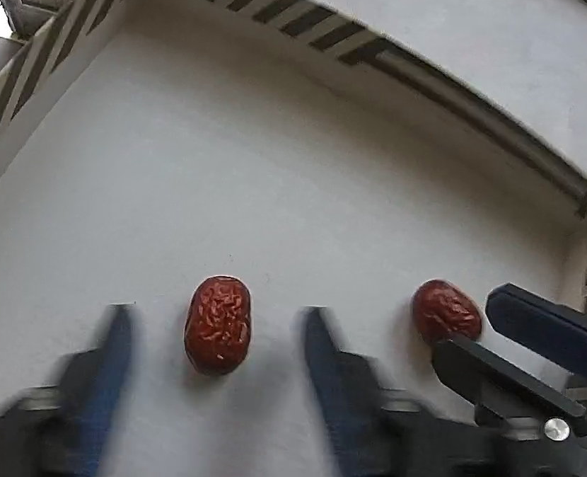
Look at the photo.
<question>Which is the more faraway one, the spot at pixel <128, 79> or the spot at pixel <330, 374>?</question>
<answer>spot at pixel <128, 79></answer>
<question>Which is the more faraway one, the spot at pixel <329, 325> or the spot at pixel <360, 67>?</question>
<answer>spot at pixel <360, 67></answer>
<question>Which is the more faraway one, the spot at pixel <539, 5> or the spot at pixel <568, 386>?</question>
<answer>spot at pixel <539, 5></answer>
<question>Report the depth value at the spot at pixel <117, 2>. Measure in centimetres. Leave out the unit.</question>
<answer>13.5</answer>
<question>How far does the spot at pixel <329, 325> sit from the spot at pixel <568, 386>? Measure in centimetres. Leave out the unit.</question>
<answer>10.8</answer>
<question>Roughly how far is the spot at pixel <128, 79> from the spot at pixel <539, 5> in the actual scene? Measure in centimetres. Leave out the unit.</question>
<answer>27.8</answer>
